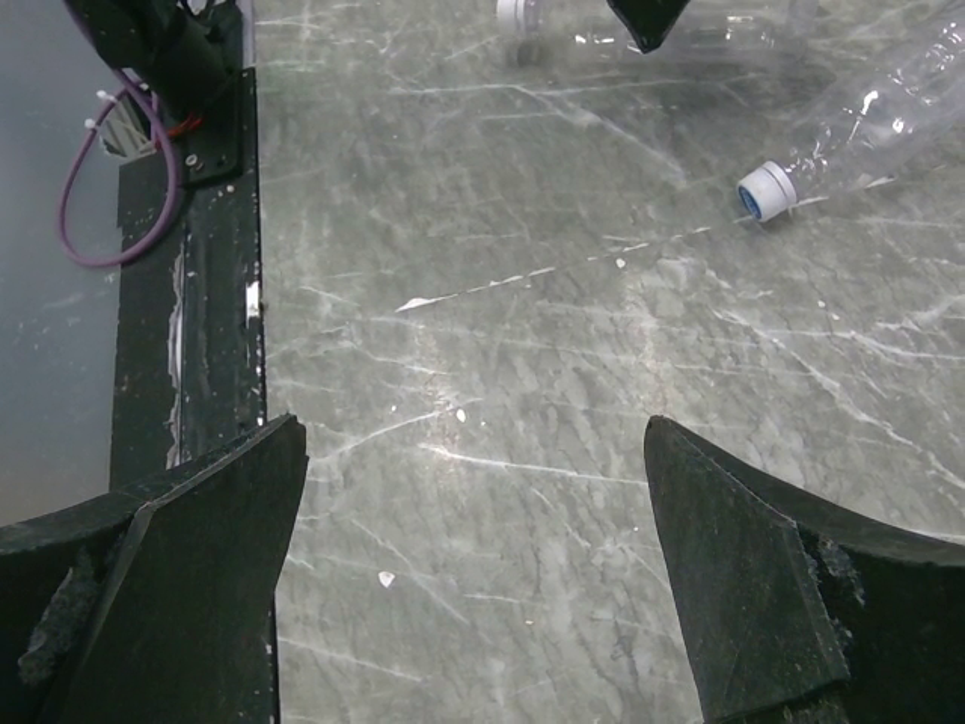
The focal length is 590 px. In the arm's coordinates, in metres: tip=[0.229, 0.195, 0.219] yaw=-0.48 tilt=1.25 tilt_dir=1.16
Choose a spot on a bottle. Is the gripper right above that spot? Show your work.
Bottle: pixel (872, 121)
Spot straight below the gripper: (558, 519)
Offset right in the image: about 0.198 m
Offset up in the image: about 0.222 m
Image right, in the arm's axes = (cos(yaw), sin(yaw)) = (cos(-0.48), sin(-0.48)) = (0.887, -0.462)
Image up, in the arm's axes = (-sin(yaw), cos(yaw)) = (0.462, 0.887)
Move = offset right * image right + offset up * image up = 0.198 * (0.887, -0.462) + 0.222 * (0.462, 0.887) = (0.278, 0.105) m
Target = tip + move = (0.229, 0.195) + (0.278, 0.105) = (0.507, 0.300) m
Distance to move = sqrt(0.278^2 + 0.105^2) = 0.297 m
Lined up (within 0.02 m)? 0.297 >= 0.02, so no
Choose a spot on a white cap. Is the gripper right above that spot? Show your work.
White cap: pixel (765, 189)
Spot straight below the gripper: (558, 519)
Offset right in the image: about 0.133 m
Offset up in the image: about 0.186 m
Image right, in the arm's axes = (cos(yaw), sin(yaw)) = (cos(-0.48), sin(-0.48)) = (0.887, -0.462)
Image up, in the arm's axes = (-sin(yaw), cos(yaw)) = (0.462, 0.887)
Move = offset right * image right + offset up * image up = 0.133 * (0.887, -0.462) + 0.186 * (0.462, 0.887) = (0.204, 0.104) m
Target = tip + move = (0.229, 0.195) + (0.204, 0.104) = (0.433, 0.299) m
Distance to move = sqrt(0.204^2 + 0.104^2) = 0.229 m
Lined up (within 0.02 m)? 0.229 >= 0.02, so no
